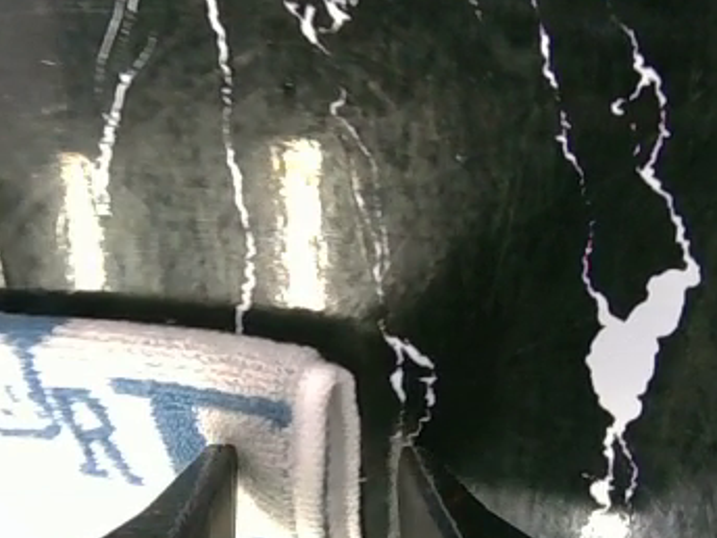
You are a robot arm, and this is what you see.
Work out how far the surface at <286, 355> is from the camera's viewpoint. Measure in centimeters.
14.6 cm.

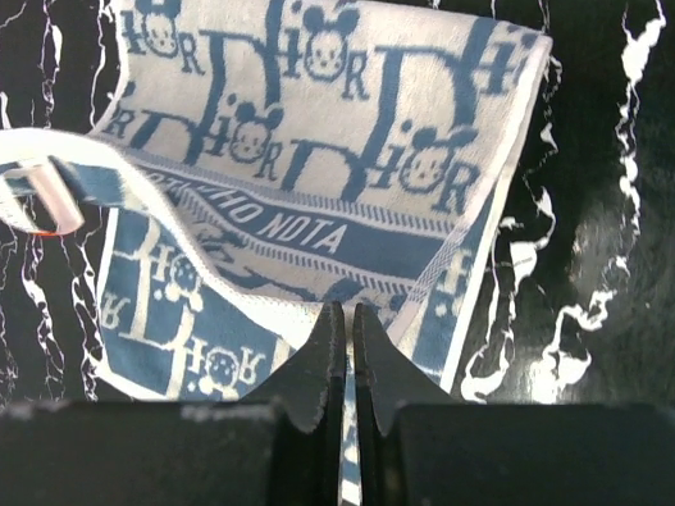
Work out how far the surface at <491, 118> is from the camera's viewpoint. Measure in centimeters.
23.2 cm.

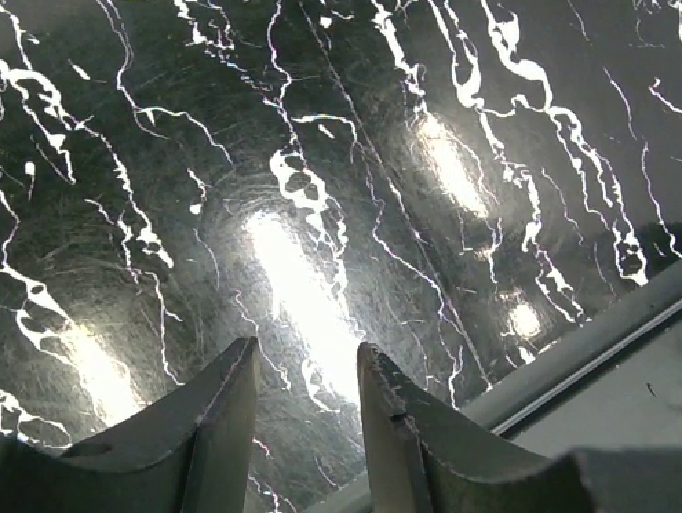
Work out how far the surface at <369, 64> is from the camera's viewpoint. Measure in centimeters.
33.5 cm.

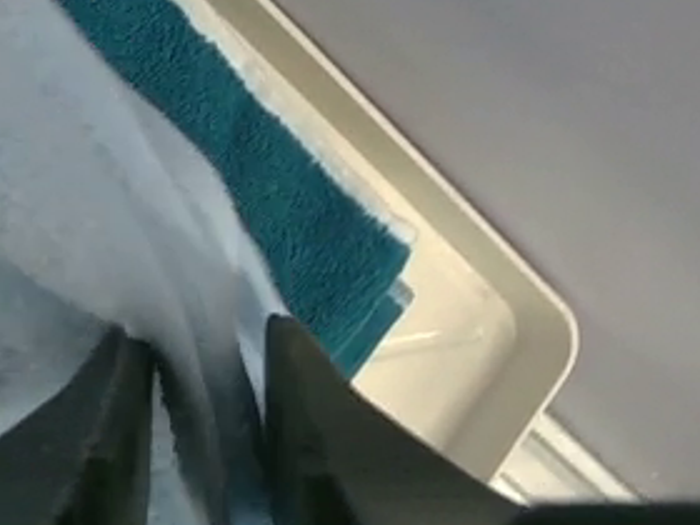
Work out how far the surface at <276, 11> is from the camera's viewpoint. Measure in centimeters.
25.5 cm.

